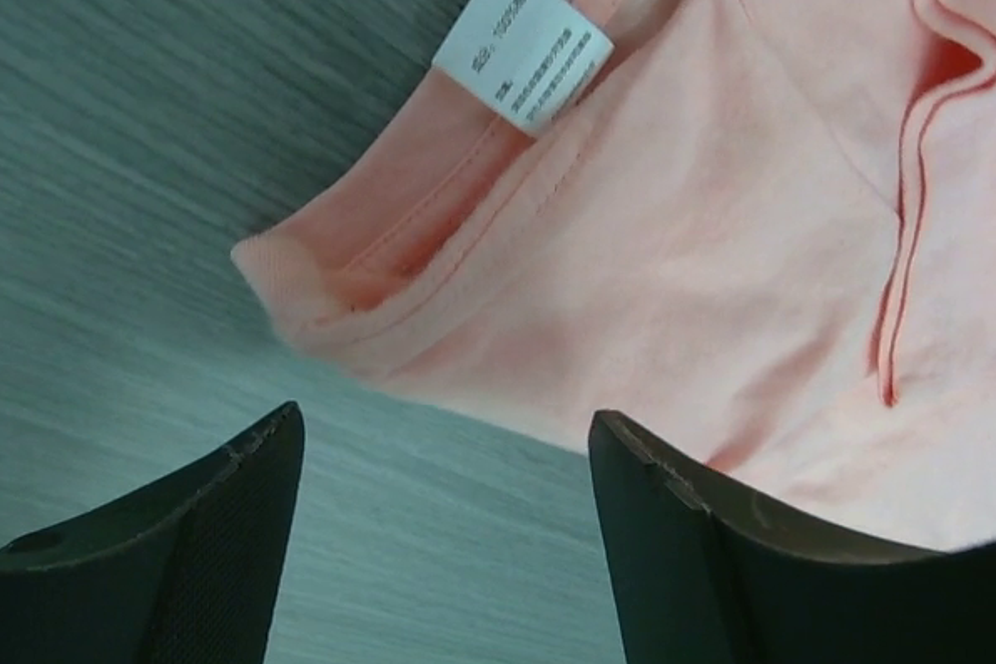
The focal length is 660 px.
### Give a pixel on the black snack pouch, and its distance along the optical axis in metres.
Not visible

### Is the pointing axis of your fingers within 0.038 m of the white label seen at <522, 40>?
No

